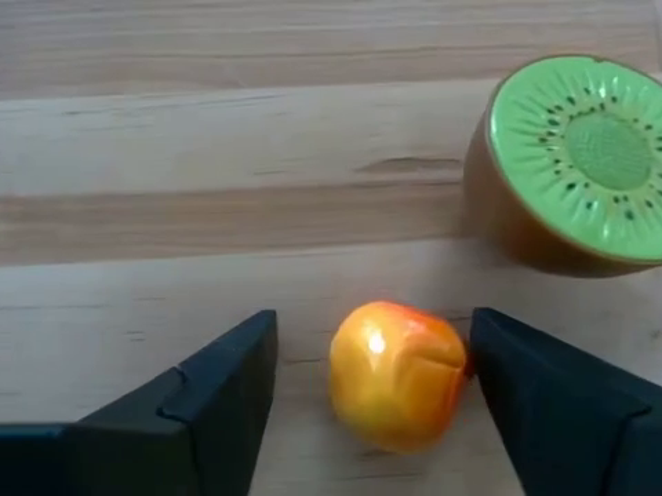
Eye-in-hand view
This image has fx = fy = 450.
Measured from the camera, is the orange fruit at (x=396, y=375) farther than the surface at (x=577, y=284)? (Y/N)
N
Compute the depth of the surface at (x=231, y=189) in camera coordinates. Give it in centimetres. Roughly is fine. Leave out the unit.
11
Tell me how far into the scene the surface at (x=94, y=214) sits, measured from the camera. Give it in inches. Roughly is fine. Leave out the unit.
4
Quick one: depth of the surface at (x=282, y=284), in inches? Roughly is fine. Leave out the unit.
4
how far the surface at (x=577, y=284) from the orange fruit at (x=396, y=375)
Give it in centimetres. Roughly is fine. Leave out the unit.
6
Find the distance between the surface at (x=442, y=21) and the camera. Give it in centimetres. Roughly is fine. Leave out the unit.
12
